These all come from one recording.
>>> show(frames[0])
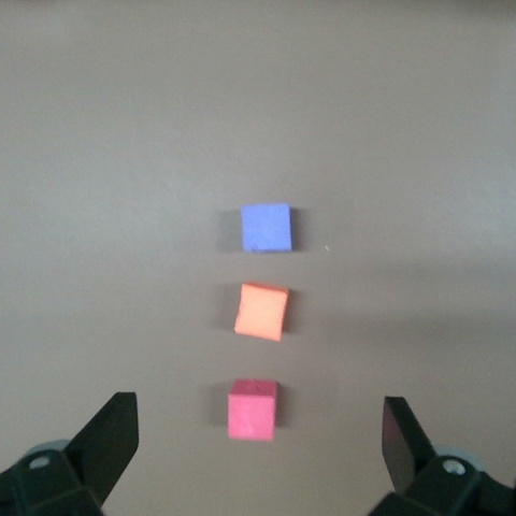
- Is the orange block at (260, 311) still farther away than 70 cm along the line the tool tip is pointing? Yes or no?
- No.
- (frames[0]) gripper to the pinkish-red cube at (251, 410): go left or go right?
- Left.
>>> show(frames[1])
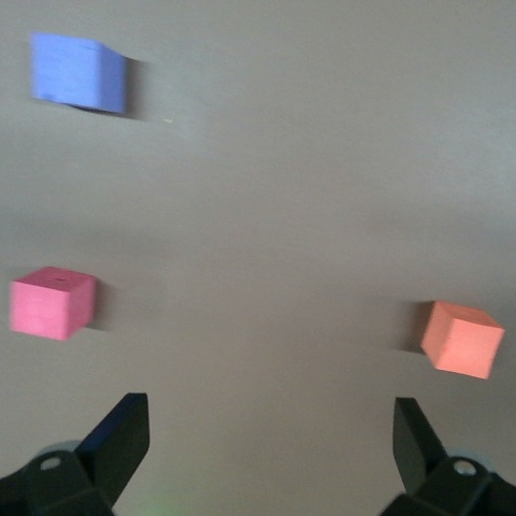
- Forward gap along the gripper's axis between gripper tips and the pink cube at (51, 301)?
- 28.4 cm.
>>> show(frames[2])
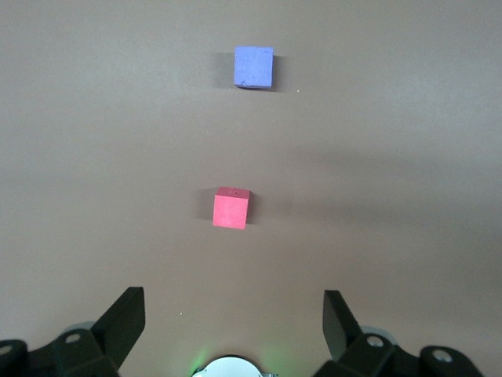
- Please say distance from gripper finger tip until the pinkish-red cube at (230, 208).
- 38.9 cm.
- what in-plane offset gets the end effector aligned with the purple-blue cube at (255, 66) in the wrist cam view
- 1.3 cm to the right, 23.4 cm up.
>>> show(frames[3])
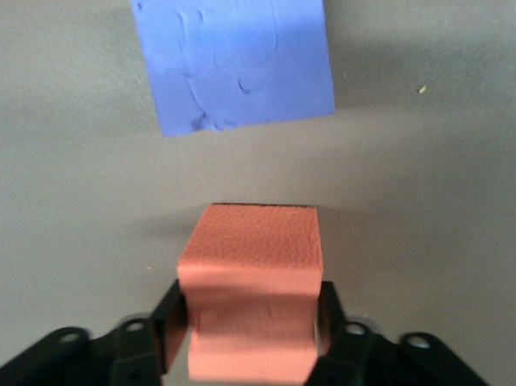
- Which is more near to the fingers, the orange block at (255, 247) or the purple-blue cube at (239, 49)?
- The orange block.
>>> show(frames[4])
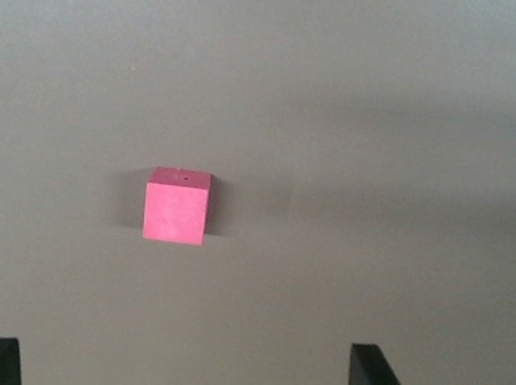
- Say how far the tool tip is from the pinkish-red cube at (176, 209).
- 38.7 cm.
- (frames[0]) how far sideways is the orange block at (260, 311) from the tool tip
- 2.6 cm to the left.
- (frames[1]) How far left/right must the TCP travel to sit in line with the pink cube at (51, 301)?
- 25.8 cm to the left.
